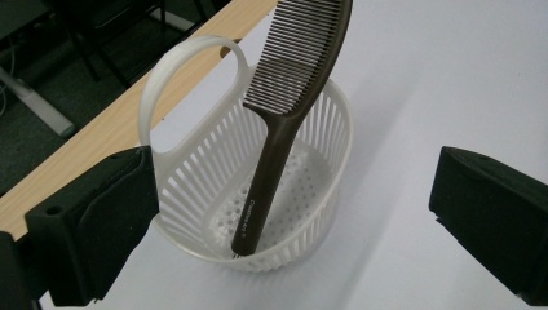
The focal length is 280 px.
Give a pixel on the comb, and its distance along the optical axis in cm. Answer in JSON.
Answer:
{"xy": [284, 129], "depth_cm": 18.6}

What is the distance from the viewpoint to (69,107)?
127.8 cm

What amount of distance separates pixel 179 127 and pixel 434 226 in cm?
25.8

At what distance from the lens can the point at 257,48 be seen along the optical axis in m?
0.349

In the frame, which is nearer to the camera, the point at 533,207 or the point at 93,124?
the point at 533,207

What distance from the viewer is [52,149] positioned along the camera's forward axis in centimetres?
116.6

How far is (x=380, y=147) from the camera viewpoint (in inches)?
10.37

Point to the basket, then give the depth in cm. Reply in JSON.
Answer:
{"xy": [323, 149], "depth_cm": 24.1}

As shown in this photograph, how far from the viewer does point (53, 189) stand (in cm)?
29.9

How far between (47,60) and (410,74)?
183.4cm

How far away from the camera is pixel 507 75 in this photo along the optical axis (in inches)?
11.51

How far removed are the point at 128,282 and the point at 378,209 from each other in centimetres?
21.1

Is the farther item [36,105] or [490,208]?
[36,105]

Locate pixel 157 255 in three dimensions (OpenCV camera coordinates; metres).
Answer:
(-0.097, 0.083, 0.232)

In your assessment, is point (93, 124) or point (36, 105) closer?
point (93, 124)

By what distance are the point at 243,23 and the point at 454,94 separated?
298 millimetres

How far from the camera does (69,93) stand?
132.7cm

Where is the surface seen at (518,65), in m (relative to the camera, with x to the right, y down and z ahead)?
(0.262, -0.097, 0.298)

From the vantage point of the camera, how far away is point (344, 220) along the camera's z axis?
23.2 cm
